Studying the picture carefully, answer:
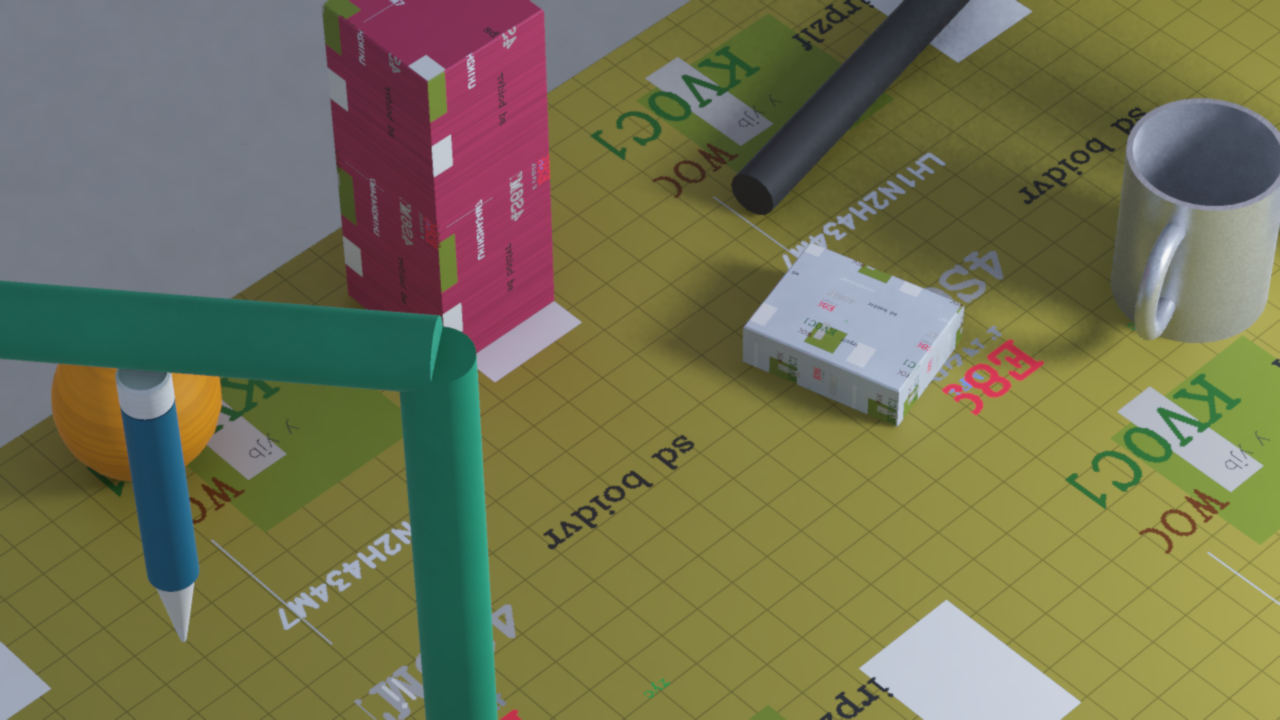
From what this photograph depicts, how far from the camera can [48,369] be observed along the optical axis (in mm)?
2746

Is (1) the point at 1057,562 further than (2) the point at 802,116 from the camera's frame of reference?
No

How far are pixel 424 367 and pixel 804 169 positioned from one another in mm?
726

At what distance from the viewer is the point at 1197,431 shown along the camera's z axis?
69.95 inches

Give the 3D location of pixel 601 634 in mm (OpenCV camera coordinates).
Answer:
(-17, 122, 1697)

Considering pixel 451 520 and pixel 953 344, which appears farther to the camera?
pixel 953 344

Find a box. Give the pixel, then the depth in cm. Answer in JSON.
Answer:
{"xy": [853, 334], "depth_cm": 178.6}

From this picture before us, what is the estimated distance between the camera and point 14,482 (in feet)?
5.778

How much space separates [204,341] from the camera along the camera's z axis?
117.8 cm

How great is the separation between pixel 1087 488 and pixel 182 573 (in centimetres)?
61.1

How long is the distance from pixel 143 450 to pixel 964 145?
780 mm

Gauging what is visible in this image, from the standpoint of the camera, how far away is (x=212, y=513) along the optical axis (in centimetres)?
174.7

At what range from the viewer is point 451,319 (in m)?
1.782

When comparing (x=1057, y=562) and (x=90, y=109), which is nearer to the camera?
(x=1057, y=562)

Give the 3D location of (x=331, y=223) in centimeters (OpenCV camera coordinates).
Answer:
(-23.0, -10.2, 284.6)

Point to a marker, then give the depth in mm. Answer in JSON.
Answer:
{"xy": [160, 488], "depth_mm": 1224}

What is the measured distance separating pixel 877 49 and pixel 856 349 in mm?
208

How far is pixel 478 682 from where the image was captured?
50.72 inches

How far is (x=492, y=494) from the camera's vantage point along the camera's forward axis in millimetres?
1754
